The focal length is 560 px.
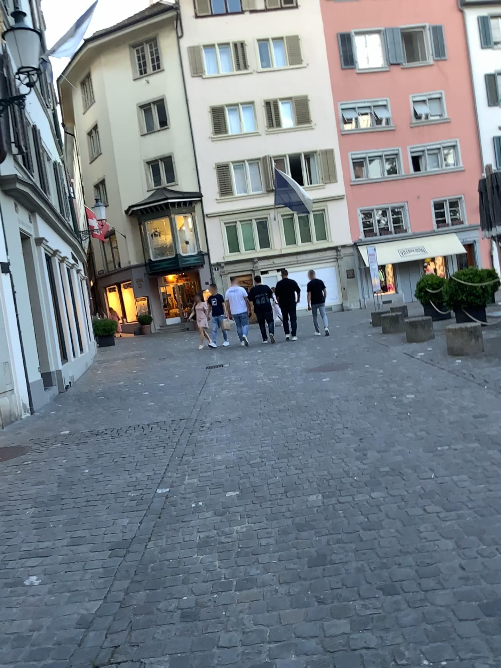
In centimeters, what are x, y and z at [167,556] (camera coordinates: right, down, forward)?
(-43, 119, 289)

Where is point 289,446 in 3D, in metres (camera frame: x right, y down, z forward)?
(0.33, 0.96, 4.49)

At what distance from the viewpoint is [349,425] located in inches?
188

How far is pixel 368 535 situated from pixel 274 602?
2.21 feet

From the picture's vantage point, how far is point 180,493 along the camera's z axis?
3.81 metres

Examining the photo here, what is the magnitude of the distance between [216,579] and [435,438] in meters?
2.20

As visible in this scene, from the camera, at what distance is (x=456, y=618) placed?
2008 millimetres

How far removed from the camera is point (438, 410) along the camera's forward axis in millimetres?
4793

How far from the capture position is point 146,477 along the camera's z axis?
4.27 m

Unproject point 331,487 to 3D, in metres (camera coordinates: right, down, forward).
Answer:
(0.51, 1.00, 3.45)

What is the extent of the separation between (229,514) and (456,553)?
1343 mm

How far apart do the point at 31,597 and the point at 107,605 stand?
42 centimetres

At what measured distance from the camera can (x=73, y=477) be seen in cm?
445

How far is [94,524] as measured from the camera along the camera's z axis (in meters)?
3.45

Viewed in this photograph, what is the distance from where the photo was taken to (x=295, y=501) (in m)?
3.35

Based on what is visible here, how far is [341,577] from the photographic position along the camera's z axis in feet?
7.87
